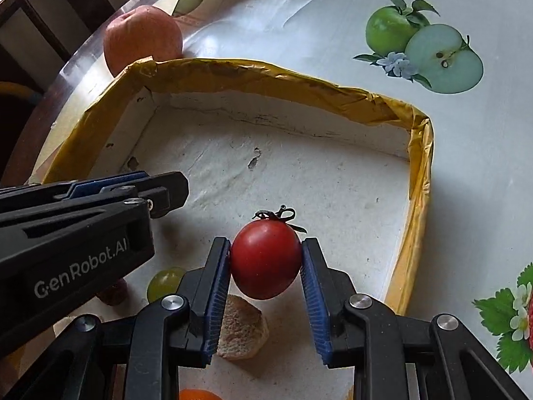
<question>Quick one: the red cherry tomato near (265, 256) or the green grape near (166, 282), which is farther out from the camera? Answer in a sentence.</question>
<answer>Between the green grape near (166, 282) and the red cherry tomato near (265, 256), the greater distance from the camera belongs to the green grape.</answer>
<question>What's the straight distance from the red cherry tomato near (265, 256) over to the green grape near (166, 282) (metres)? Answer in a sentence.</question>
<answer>A string stretched from the red cherry tomato near (265, 256) to the green grape near (166, 282) would measure 0.055 m.</answer>
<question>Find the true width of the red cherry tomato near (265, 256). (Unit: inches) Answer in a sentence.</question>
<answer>The red cherry tomato near (265, 256) has a width of 1.2 in.</answer>
